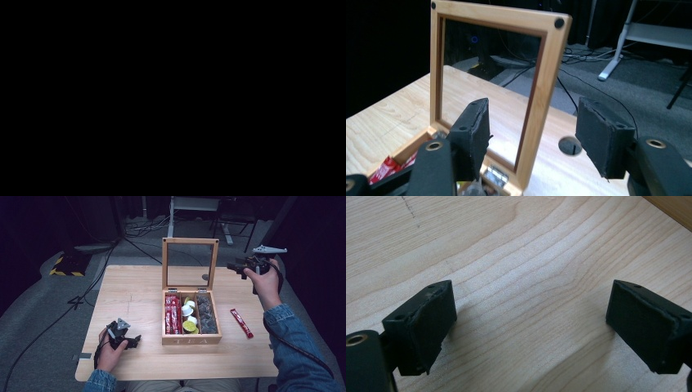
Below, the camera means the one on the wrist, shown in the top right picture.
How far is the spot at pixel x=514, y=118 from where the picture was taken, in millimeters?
That's 251 millimeters.

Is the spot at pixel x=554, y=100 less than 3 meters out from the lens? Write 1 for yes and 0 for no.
1

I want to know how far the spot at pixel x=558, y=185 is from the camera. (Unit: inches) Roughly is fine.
That's 13 inches.

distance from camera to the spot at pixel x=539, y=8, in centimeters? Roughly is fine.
Depth: 143 centimeters.

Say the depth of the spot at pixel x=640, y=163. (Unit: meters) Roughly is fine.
About 0.06 meters.

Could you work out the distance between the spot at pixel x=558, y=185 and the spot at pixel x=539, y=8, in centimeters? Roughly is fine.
roughly 142 centimeters

